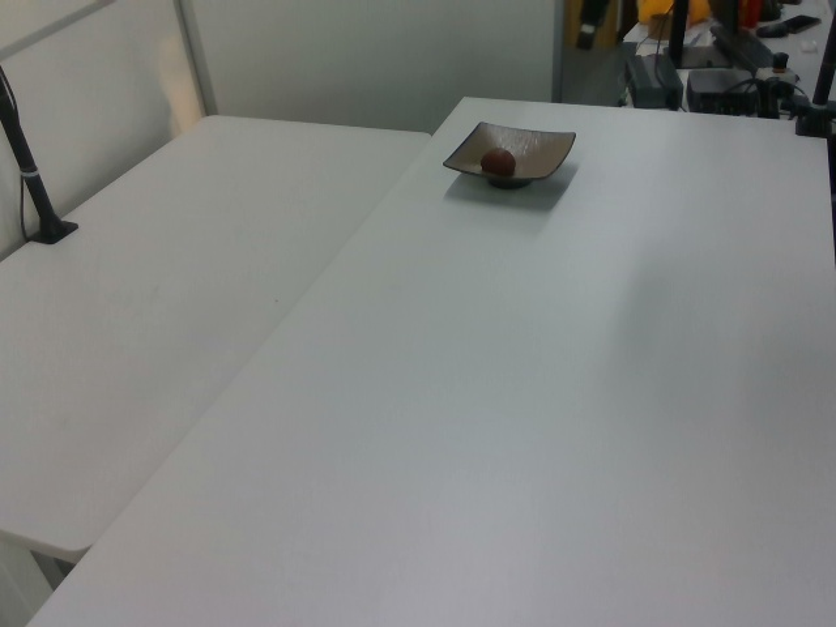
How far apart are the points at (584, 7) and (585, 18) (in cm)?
1.5
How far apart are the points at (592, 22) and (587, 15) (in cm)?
1.2
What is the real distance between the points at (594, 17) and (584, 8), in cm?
1.8
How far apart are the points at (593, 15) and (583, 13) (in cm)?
1.4
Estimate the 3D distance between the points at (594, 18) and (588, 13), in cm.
1.1
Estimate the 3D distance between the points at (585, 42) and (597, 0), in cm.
6.5
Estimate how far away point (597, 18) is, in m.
1.040
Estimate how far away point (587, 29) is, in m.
1.072
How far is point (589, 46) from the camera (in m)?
1.090
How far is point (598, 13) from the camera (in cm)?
103.6
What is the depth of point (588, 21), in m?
1.049
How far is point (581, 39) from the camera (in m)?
1.081
